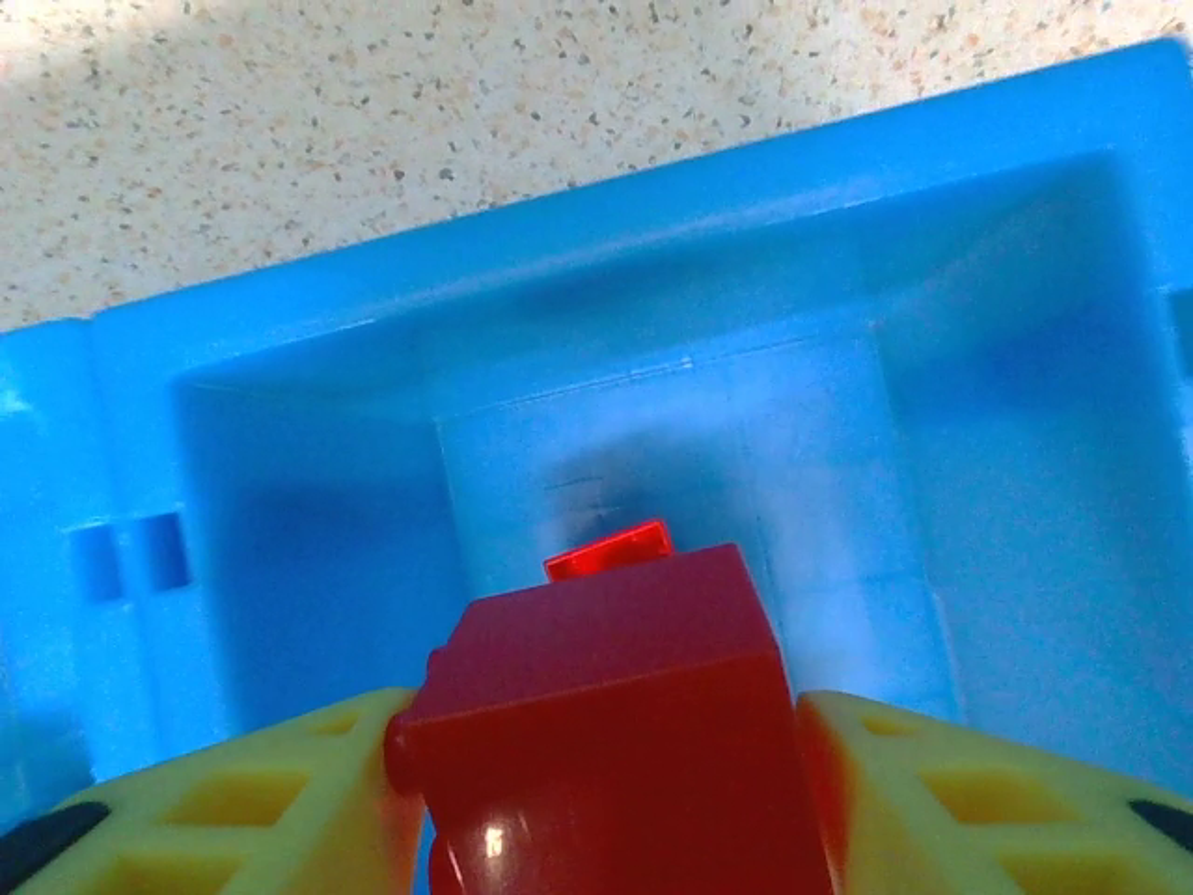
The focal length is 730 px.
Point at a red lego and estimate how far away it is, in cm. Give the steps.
Position in the image: (593, 741)
Edge pixels: (423, 794), (793, 715)
Span in the image = √((793 - 423)² + (794 - 715)²) = 378 px
Actual span ≈ 4.1 cm
Distance = focal length · actual span / span in the image = 730 · 4.1 / 378 = 7.9 cm
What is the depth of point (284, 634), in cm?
11.9
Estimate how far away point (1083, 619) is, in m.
0.122
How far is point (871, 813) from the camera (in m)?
0.069
